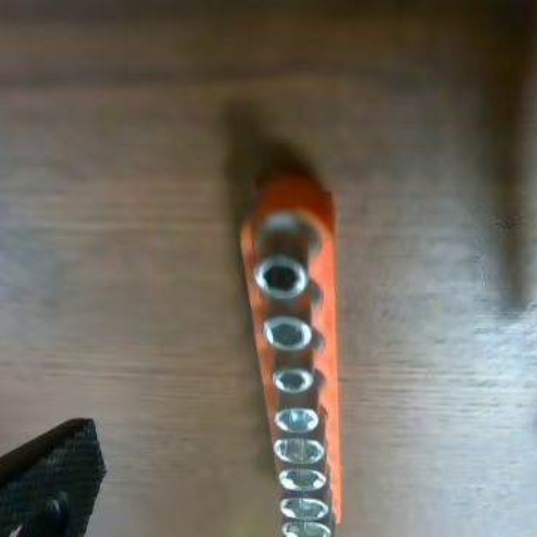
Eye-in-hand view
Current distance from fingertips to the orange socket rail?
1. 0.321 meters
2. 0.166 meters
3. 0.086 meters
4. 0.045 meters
4.
